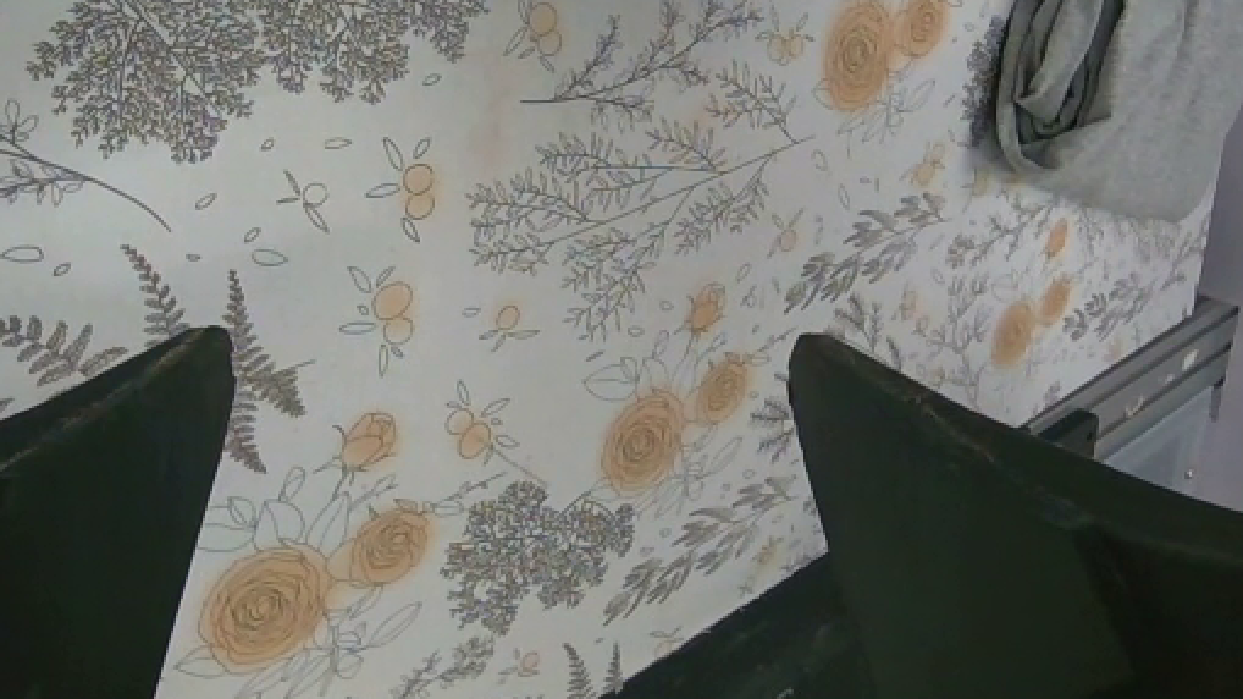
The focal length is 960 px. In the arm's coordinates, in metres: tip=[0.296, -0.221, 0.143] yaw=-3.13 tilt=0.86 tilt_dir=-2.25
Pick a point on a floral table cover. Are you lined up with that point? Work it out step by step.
Floral table cover: pixel (506, 54)
Going straight down, the gripper lands at: (227, 206)
Gap right in the picture ≈ 0.085 m
Gap up in the picture ≈ 0.036 m
Picture right, in the arm's axes = (cos(yaw), sin(yaw)) = (cos(-3.13), sin(-3.13)) = (-1.000, -0.012)
Picture up, in the arm's axes = (-sin(yaw), cos(yaw)) = (0.012, -1.000)
Move = gap right × picture right + gap up × picture up = 0.085 × (-1.000, -0.012) + 0.036 × (0.012, -1.000) = (-0.085, -0.037) m
Goal = tip + move = (0.296, -0.221) + (-0.085, -0.037) = (0.211, -0.258) m
Length of the move = √((-0.085)² + (-0.037)²) = 0.093 m
Lined up (within 0.02 m)? 0.093 ≥ 0.02, so no
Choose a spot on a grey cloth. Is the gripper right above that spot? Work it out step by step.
Grey cloth: pixel (1148, 1)
Going straight down, the gripper lands at: (227, 206)
Gap right in the picture ≈ 0.408 m
Gap up in the picture ≈ 0.051 m
Picture right, in the arm's axes = (cos(yaw), sin(yaw)) = (cos(-3.13), sin(-3.13)) = (-1.000, -0.012)
Picture up, in the arm's axes = (-sin(yaw), cos(yaw)) = (0.012, -1.000)
Move = gap right × picture right + gap up × picture up = 0.408 × (-1.000, -0.012) + 0.051 × (0.012, -1.000) = (-0.407, -0.056) m
Goal = tip + move = (0.296, -0.221) + (-0.407, -0.056) = (-0.111, -0.277) m
Length of the move = √((-0.407)² + (-0.056)²) = 0.411 m
Lined up (within 0.02 m)? 0.411 ≥ 0.02, so no
